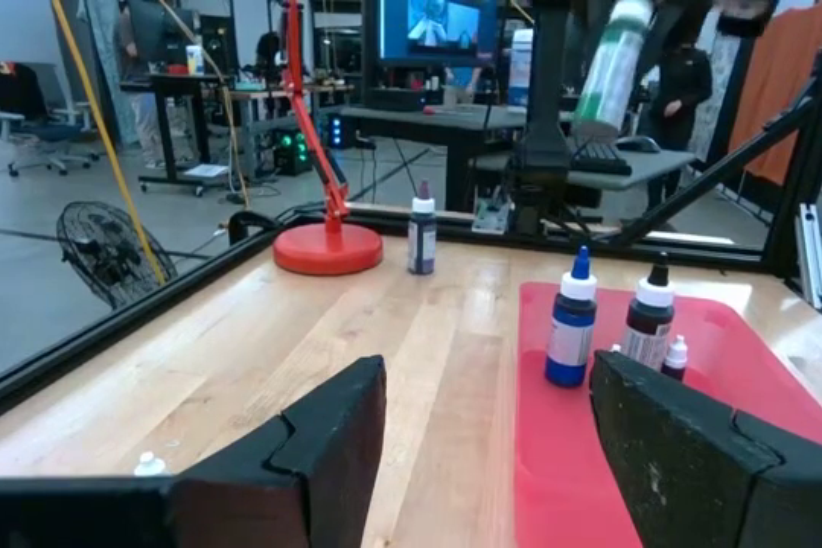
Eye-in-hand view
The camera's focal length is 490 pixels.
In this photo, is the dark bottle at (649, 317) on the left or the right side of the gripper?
Right.
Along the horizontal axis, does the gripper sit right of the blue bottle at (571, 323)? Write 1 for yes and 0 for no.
0
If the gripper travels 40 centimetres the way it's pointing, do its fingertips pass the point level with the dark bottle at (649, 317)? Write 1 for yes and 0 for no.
1
